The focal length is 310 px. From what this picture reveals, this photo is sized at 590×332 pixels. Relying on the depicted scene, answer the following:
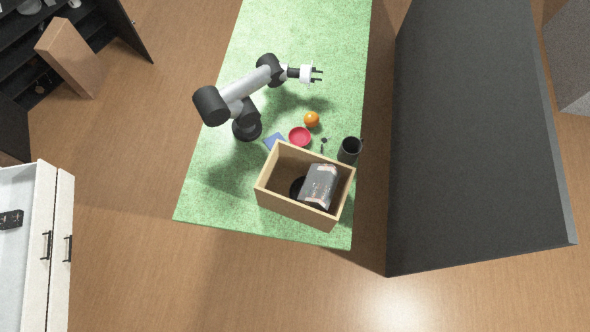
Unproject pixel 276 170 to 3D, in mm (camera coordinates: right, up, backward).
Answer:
(-76, -21, -1285)

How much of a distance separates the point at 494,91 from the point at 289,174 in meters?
0.774

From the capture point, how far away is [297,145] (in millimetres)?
1328

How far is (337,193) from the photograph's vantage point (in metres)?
1.255

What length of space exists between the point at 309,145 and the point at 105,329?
4.690 feet

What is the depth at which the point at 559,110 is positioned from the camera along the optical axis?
2.237 metres

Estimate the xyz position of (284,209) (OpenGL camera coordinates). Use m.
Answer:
(-0.040, -0.161, -1.129)

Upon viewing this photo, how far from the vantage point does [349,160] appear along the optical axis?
1255 mm

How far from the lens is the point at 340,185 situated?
4.024ft

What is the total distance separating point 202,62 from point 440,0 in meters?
1.615

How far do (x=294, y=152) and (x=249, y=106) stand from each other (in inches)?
9.99

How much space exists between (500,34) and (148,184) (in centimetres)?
190.2

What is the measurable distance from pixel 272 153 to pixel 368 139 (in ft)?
3.849

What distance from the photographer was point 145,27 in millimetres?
2411

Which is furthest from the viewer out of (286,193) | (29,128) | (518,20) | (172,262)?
(29,128)

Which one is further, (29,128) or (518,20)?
(29,128)

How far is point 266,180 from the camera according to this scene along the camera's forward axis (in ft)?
3.763

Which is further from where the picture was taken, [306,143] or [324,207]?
[306,143]

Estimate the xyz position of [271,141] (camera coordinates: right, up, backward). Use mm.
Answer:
(-101, 107, -1331)

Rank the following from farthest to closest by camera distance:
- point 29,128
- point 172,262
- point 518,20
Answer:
point 29,128, point 172,262, point 518,20

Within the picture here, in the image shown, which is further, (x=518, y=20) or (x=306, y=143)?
(x=306, y=143)

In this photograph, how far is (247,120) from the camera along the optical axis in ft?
3.931

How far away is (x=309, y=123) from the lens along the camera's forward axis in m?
1.329
